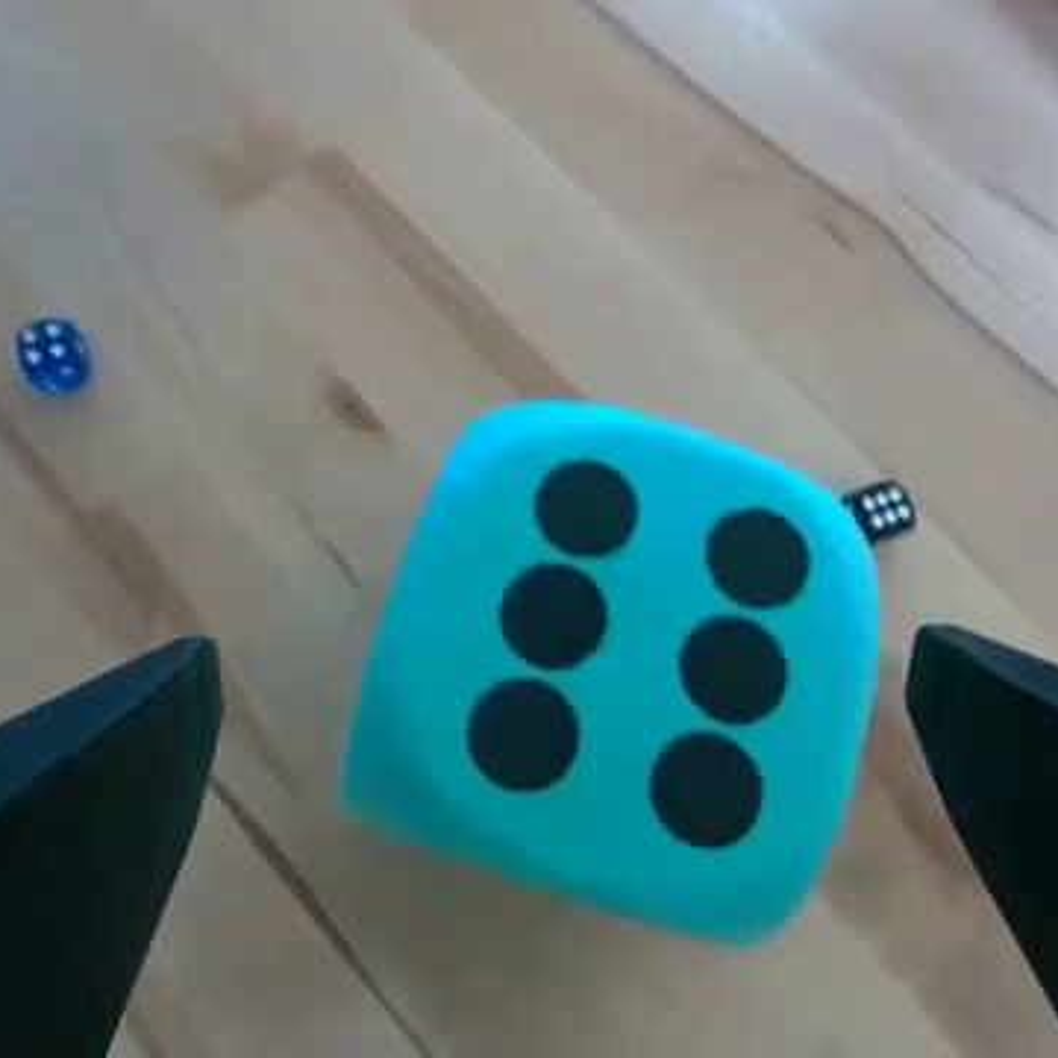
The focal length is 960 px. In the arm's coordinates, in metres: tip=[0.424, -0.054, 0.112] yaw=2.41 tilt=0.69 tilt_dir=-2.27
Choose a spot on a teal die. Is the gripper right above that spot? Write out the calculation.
Teal die: pixel (612, 668)
Where the gripper would land: (573, 729)
Offset right in the image ≈ 0.006 m
Offset up in the image ≈ 0.010 m
Image right, in the arm's axes = (cos(yaw), sin(yaw)) = (cos(2.41), sin(2.41)) = (-0.744, 0.668)
Image up, in the arm's axes = (-sin(yaw), cos(yaw)) = (-0.668, -0.744)
Move = offset right × image right + offset up × image up = 0.006 × (-0.744, 0.668) + 0.010 × (-0.668, -0.744) = (-0.011, -0.003) m
New position = tip + move = (0.424, -0.054) + (-0.011, -0.003) = (0.413, -0.057) m
Length of the move = √((-0.011)² + (-0.003)²) = 0.011 m
Lined up (within 0.02 m)? 0.011 < 0.02, so yes
